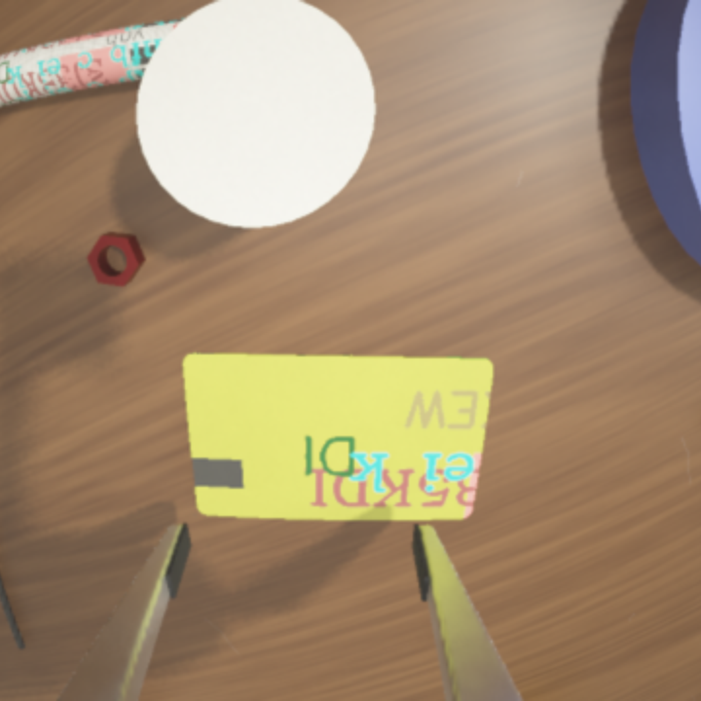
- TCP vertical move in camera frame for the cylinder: up
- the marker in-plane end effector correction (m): left 0.057, then up 0.125
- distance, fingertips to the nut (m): 0.091
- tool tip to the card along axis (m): 0.019
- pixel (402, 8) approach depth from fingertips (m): 0.022
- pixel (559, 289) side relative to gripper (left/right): right
